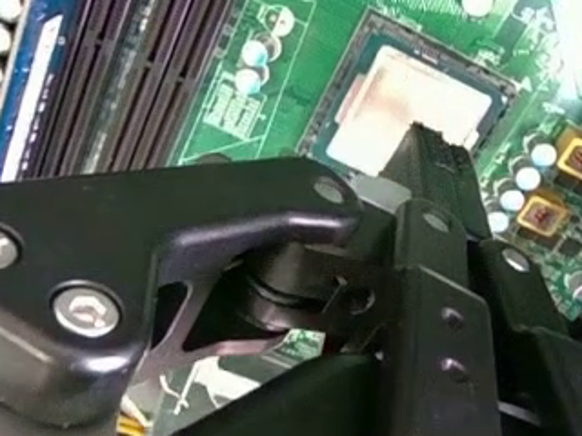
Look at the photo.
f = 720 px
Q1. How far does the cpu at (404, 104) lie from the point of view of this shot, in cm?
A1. 17.6 cm

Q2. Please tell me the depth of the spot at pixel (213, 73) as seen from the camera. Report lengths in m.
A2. 0.184 m

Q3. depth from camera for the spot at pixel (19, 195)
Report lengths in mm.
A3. 83 mm

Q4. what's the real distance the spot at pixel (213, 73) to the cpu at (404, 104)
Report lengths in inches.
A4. 1.9 in

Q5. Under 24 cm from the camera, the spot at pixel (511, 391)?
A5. yes

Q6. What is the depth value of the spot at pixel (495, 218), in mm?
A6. 186 mm

